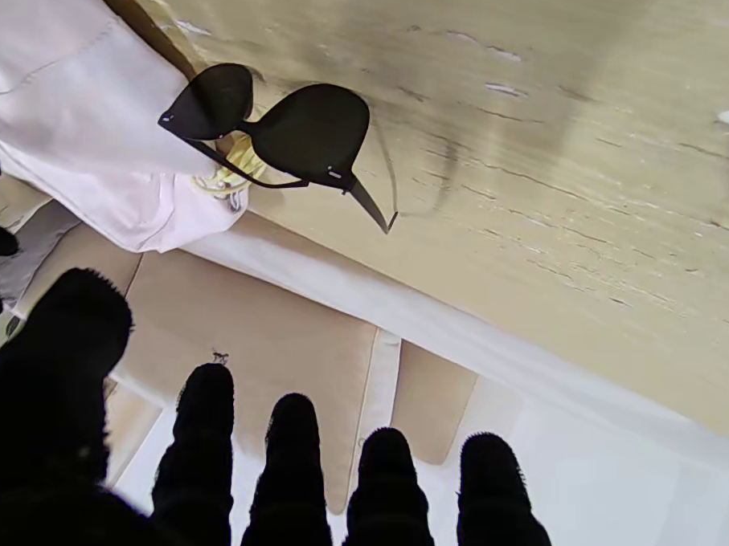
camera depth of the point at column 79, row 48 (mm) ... 230
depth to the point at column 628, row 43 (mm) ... 149
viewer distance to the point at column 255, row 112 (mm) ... 314
